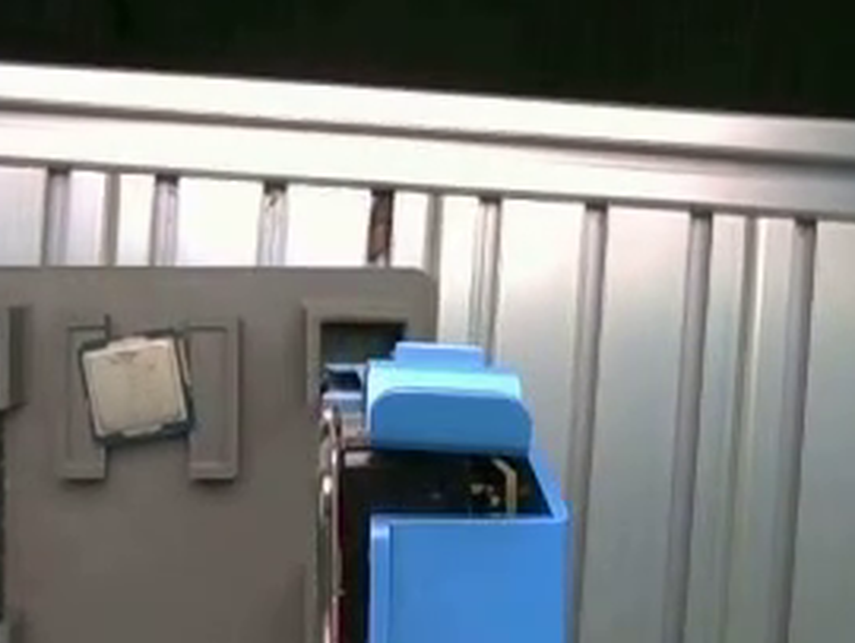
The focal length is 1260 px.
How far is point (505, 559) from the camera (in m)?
0.12
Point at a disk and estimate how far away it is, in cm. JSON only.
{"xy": [460, 565], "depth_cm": 12.5}
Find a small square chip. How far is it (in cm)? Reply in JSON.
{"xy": [131, 381], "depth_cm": 43.8}
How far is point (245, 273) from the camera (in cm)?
45.1
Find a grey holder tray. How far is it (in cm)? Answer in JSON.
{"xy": [58, 631], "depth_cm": 44.9}
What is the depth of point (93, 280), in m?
0.45
